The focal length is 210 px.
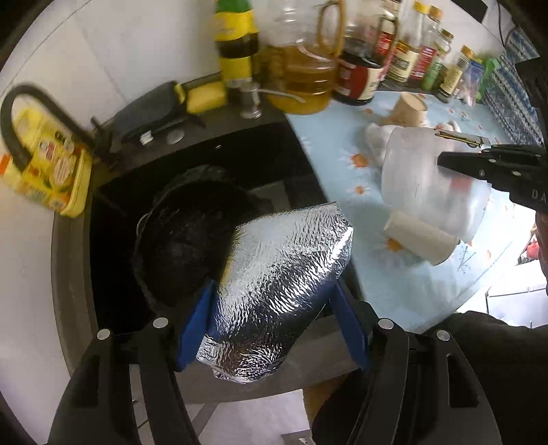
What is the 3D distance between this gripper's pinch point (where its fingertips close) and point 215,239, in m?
0.33

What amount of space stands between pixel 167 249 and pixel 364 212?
0.37 meters

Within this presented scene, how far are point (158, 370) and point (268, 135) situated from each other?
36.0 centimetres

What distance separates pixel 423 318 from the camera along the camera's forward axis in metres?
0.22

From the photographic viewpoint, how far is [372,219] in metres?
0.27

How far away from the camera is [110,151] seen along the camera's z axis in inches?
11.37

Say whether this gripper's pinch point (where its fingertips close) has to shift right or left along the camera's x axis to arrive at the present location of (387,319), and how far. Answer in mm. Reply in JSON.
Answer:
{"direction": "right", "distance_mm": 47}

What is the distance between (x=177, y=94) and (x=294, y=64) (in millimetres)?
210

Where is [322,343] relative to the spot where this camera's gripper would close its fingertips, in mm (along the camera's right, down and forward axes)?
(57, 104, 94)

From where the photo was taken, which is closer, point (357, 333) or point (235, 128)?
point (357, 333)

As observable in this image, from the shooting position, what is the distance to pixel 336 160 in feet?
0.96

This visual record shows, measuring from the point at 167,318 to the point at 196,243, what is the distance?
385mm

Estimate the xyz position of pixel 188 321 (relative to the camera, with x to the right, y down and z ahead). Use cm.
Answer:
(-3.4, 3.6, 7.3)

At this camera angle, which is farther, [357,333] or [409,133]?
[409,133]

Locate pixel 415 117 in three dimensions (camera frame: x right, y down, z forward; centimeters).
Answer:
(21.7, -17.2, 24.1)

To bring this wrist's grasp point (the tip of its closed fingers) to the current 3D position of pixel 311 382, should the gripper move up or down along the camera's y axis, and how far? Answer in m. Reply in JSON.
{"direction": "down", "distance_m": 0.156}

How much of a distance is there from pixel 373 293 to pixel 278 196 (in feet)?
1.00

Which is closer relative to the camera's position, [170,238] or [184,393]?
[184,393]

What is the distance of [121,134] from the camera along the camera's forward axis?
0.946 ft

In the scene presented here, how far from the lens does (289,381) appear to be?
0.692 feet

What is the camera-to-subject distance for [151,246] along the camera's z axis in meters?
0.35

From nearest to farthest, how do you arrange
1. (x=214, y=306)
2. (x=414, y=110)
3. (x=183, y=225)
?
1. (x=214, y=306)
2. (x=414, y=110)
3. (x=183, y=225)

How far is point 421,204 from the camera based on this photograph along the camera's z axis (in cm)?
9.9

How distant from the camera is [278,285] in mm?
97

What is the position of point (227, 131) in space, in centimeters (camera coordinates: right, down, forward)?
(-7.7, -15.9, 31.5)

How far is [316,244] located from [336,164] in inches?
8.76

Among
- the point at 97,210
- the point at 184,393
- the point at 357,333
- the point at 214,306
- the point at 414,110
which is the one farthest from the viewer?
the point at 97,210
